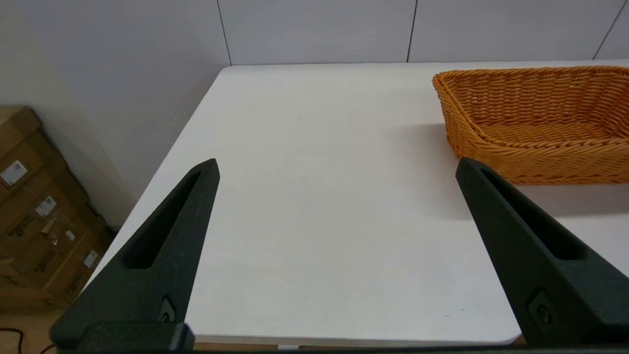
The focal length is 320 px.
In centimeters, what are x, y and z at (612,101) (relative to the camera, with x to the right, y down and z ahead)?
(41.9, -11.4, 45.0)

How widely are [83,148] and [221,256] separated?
2.568 feet

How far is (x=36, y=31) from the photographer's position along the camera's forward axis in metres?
0.66

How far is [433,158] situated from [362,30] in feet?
1.14

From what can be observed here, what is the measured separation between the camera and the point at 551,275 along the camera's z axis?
0.07 meters

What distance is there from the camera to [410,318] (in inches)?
11.39

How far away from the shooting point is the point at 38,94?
75.9 centimetres

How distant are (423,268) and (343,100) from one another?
352mm

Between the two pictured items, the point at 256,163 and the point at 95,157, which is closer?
the point at 256,163

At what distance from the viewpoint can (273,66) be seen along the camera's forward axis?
689 millimetres

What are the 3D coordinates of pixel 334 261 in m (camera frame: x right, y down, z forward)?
(0.017, 0.085, 0.334)

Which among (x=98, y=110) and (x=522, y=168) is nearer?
(x=522, y=168)

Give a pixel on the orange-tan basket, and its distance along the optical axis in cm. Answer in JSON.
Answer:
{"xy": [535, 123], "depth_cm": 49.1}

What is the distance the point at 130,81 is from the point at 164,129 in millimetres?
136

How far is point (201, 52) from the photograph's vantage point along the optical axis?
679mm

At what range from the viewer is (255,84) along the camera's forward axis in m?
0.63

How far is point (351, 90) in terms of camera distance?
60.2 cm

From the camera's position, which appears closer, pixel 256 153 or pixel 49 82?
pixel 256 153
